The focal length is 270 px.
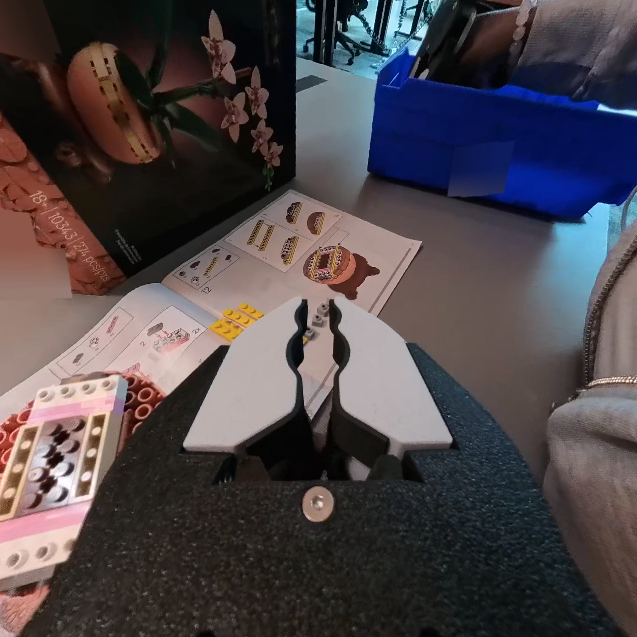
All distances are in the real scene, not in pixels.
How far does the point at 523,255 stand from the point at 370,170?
21.3 cm

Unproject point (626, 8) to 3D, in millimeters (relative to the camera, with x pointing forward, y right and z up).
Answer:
(235, 270, 272)

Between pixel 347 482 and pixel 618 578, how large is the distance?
169 mm

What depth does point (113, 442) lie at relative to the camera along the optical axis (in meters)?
0.112

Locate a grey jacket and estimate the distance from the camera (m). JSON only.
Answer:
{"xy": [603, 431], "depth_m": 0.126}

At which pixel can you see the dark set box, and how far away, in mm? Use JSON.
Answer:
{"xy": [155, 120], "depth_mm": 190}

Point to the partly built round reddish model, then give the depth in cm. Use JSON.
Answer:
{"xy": [58, 448], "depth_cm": 10.4}

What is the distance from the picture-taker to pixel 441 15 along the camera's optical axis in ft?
0.999

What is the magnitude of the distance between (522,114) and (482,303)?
19.0cm

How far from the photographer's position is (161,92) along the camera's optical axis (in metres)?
0.184

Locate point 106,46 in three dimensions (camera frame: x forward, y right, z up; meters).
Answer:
(0.152, -0.120, 0.154)

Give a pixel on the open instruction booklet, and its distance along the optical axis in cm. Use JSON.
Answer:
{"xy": [275, 262], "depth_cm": 26.2}

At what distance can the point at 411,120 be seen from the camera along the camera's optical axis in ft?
0.972

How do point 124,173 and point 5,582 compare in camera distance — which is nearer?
point 5,582

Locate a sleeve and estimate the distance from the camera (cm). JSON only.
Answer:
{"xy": [586, 51], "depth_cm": 26.1}

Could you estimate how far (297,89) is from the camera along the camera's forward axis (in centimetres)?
55.2

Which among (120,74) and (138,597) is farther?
(120,74)

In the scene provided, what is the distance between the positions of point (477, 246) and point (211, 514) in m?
0.340

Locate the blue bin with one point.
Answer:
(482,138)

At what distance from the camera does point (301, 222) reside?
0.301 meters

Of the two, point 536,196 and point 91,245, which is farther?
point 536,196

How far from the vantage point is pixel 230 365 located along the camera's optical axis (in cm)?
8.7

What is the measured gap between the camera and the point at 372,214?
1.050ft
